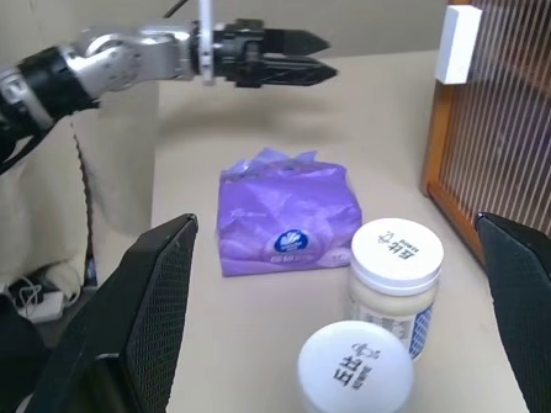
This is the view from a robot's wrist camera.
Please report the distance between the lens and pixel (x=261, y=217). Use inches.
13.2in.

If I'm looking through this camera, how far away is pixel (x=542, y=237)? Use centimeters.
8.7cm.

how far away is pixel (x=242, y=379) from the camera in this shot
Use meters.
0.296m.

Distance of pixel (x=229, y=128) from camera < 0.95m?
Yes.

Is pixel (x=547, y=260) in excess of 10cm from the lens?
No.

